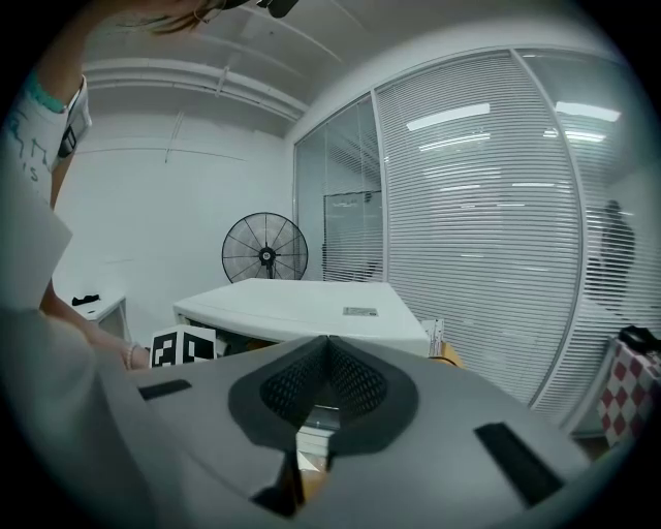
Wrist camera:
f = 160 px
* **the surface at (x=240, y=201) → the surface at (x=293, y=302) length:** 1.700 m.
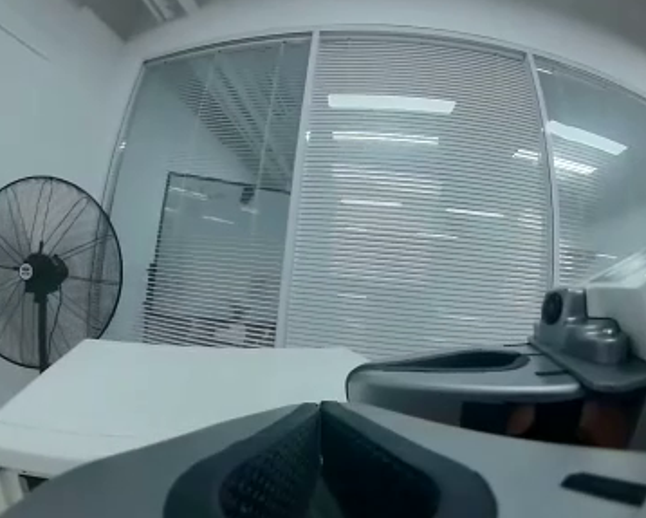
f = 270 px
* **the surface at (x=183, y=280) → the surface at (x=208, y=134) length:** 0.716 m.
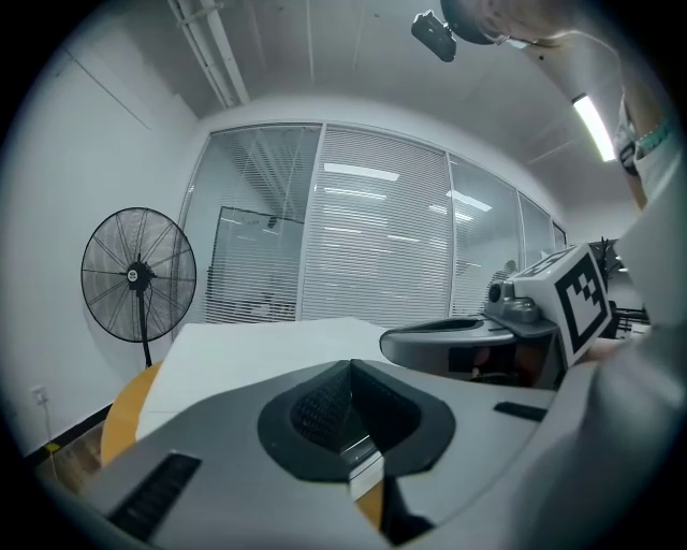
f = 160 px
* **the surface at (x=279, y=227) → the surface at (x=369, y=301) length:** 0.775 m.
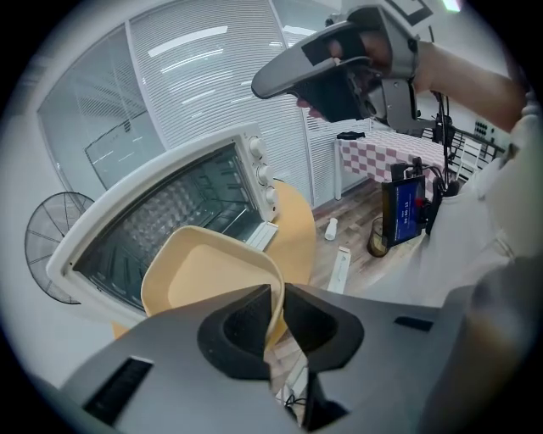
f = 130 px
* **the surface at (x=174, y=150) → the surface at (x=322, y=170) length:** 1.429 m.
